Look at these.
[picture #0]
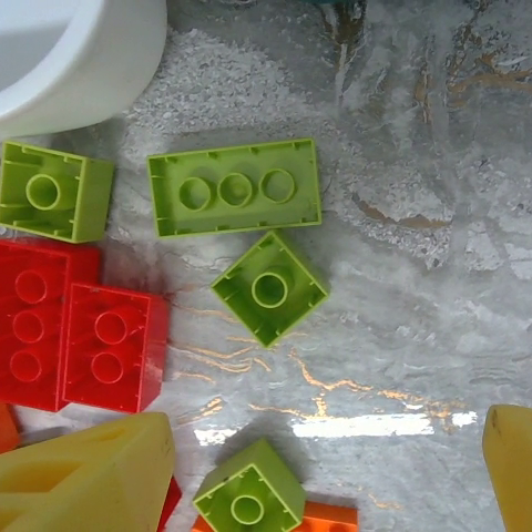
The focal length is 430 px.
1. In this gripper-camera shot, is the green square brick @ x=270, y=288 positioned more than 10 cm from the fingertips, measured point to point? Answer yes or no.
no
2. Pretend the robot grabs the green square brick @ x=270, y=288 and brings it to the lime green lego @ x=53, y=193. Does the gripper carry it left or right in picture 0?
left
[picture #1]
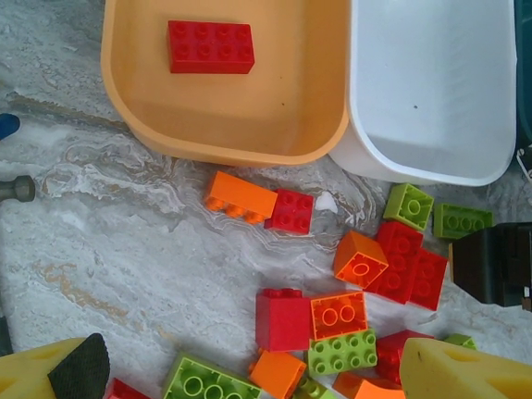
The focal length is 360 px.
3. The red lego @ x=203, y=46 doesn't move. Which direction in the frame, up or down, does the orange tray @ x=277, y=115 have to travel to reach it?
up
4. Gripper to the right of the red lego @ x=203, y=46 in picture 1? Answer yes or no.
yes
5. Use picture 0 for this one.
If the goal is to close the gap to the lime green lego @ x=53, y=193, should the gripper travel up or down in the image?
up
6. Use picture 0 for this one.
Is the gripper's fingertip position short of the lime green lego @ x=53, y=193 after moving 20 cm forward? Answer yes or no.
no
